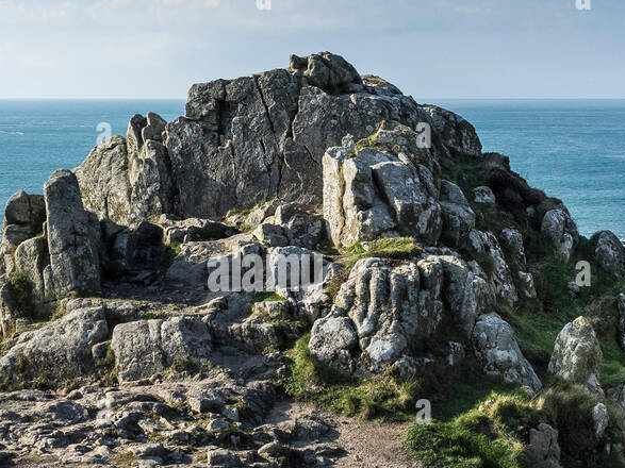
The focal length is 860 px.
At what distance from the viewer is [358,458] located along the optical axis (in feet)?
71.5

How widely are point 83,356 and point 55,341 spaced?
3.75 ft

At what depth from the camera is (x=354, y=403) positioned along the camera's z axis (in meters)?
24.0

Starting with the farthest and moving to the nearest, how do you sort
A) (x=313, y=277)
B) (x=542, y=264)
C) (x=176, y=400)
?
(x=542, y=264), (x=313, y=277), (x=176, y=400)

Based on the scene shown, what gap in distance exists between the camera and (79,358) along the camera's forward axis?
86.9 feet

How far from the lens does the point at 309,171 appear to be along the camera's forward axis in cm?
3624

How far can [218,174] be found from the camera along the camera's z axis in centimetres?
3677

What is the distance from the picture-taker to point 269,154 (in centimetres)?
3647

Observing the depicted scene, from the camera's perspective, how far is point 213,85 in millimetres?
37795

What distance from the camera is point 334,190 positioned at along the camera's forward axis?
104 feet

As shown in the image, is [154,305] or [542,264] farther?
[542,264]

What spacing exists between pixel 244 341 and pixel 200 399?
11.5 ft

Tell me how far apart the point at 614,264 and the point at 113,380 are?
20735 millimetres

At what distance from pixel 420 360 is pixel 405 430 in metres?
2.58

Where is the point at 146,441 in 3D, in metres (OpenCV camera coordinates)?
(-4.40, 5.50, 22.15)

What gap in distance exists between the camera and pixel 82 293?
2983 cm

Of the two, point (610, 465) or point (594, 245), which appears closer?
point (610, 465)

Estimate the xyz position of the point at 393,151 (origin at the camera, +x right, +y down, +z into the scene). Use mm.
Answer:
(2957, -2999, 32413)

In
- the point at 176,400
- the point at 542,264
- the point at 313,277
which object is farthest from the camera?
the point at 542,264

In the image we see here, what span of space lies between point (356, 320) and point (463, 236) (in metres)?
6.81

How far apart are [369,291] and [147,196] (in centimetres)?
1443

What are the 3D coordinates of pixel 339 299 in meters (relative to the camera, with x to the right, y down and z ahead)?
(0.80, 2.01, 26.25)

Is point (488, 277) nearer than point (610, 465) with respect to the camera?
No
